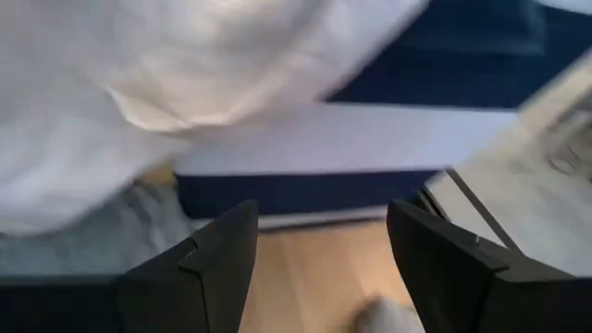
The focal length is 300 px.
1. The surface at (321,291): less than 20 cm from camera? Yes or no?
No
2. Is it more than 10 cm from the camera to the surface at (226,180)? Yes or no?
Yes
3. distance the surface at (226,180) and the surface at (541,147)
261.0 cm
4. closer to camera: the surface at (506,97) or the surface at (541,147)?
The surface at (506,97)
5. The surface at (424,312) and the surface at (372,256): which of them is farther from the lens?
The surface at (372,256)
